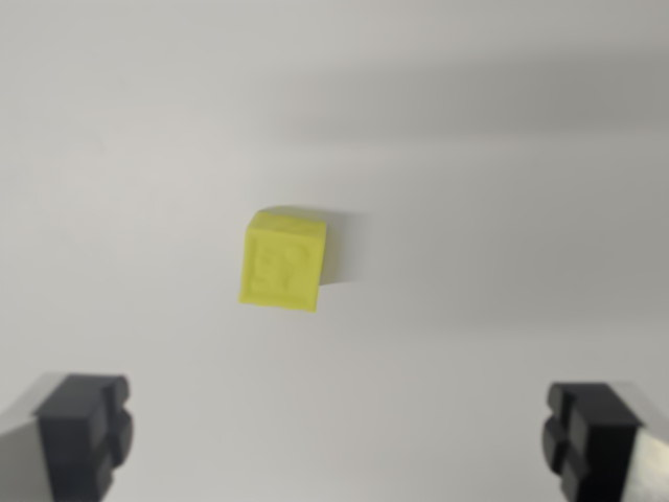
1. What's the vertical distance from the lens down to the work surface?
39.6 centimetres
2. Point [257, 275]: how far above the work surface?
5.0 centimetres
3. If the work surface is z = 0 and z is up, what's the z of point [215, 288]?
0.0 centimetres
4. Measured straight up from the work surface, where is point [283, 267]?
4.9 centimetres
